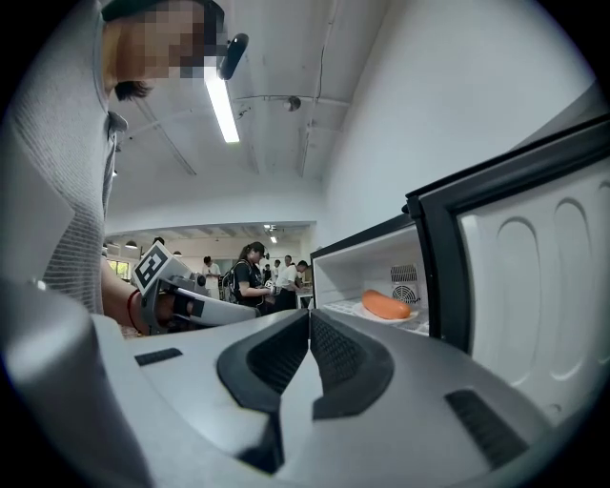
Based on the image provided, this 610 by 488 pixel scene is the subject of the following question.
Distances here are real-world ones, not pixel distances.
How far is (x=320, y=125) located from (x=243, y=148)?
147.7 centimetres

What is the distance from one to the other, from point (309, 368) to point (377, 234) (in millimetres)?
617

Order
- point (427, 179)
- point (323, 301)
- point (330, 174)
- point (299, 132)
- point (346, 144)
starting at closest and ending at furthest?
point (323, 301) → point (427, 179) → point (346, 144) → point (299, 132) → point (330, 174)

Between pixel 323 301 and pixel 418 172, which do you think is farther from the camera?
pixel 418 172

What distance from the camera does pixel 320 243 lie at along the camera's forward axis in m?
2.811

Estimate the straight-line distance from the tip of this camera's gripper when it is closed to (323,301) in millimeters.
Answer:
394

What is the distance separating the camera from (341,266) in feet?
1.700

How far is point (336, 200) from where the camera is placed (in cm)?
221.1

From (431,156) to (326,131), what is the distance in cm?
175.8

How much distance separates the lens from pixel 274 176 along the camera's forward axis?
289.9cm

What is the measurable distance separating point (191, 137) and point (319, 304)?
316.4 centimetres

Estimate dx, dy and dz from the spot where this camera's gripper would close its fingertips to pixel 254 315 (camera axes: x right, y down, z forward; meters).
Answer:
(-0.056, 0.036, 0.046)

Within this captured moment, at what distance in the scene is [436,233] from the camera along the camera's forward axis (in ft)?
0.343

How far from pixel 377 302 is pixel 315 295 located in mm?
234

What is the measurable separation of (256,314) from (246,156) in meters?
3.148

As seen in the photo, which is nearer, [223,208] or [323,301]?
[323,301]

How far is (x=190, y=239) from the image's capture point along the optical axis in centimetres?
392.8

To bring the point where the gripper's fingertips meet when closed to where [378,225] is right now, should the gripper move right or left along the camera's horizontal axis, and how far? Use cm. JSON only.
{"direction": "right", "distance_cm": 12.5}

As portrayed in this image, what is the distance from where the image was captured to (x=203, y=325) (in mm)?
127

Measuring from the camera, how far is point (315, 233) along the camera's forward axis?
9.577ft

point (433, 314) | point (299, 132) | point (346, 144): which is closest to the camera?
point (433, 314)

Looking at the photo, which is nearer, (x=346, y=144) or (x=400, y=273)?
(x=400, y=273)

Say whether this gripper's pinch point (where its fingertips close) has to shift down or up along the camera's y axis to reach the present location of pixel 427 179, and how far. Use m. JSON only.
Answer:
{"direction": "up", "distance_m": 0.411}

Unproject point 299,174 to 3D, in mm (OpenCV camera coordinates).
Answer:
(-187, -1436, 2989)

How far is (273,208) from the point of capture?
2777 millimetres

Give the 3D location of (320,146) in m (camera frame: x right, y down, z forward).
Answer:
(0.210, -1.595, 2.184)

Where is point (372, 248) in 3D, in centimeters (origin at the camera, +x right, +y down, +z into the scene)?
(13.2, 1.6, 28.3)
